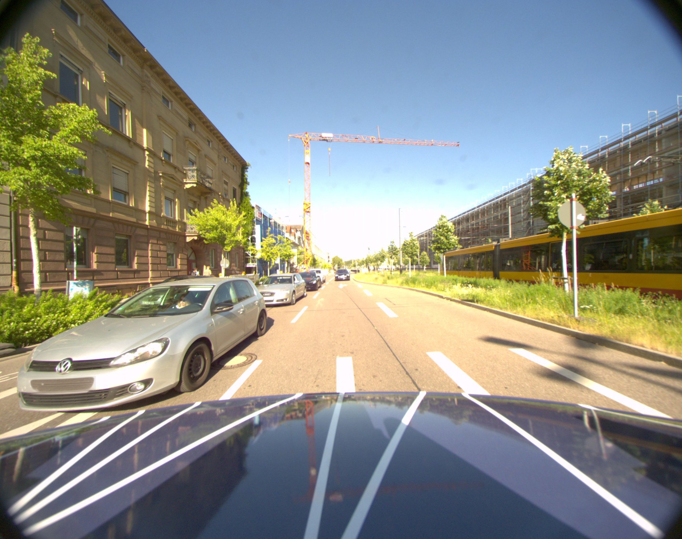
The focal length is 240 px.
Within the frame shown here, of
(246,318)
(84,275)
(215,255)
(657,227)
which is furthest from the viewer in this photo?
(215,255)

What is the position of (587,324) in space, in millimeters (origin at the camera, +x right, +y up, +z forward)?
(5326, -1143, 5211)

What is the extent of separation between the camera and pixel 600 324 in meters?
4.91

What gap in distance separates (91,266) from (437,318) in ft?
52.0

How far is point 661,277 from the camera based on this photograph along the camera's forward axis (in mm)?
8064

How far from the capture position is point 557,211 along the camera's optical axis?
7.72 meters

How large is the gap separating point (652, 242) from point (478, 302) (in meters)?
6.04

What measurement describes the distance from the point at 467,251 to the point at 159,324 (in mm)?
23769

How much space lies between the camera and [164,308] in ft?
15.2

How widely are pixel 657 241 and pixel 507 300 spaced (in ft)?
17.0

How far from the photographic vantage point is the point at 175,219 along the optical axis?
17.5 m

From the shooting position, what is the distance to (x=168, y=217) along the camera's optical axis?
1708cm

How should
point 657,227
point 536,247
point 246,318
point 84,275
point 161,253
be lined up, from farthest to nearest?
point 161,253 → point 536,247 → point 84,275 → point 657,227 → point 246,318

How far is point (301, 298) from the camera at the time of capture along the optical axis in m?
13.3

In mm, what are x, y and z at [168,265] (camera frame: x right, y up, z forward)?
(-12812, 473, 17612)

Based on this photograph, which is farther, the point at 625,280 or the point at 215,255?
the point at 215,255

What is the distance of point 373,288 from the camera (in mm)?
18486

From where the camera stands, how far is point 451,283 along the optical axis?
574 inches

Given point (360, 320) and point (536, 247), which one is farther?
point (536, 247)

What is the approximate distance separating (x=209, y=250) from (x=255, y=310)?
19.3m

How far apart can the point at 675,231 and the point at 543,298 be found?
15.5 ft

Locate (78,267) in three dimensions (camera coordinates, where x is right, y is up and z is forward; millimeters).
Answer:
(-12368, 223, 11217)

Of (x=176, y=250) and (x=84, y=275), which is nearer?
(x=84, y=275)
